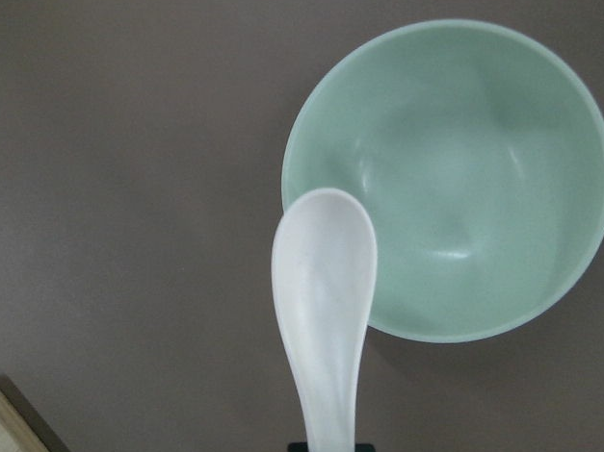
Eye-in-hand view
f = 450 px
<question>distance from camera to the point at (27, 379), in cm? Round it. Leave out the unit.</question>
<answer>34</answer>
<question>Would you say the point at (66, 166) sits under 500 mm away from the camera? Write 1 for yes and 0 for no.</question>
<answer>1</answer>
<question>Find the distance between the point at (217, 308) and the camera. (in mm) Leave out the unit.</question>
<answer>286</answer>
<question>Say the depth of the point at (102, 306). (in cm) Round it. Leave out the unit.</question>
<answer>31</answer>
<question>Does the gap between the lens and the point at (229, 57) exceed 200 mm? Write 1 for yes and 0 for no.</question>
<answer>1</answer>
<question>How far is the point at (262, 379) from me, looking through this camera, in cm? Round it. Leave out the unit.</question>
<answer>28</answer>
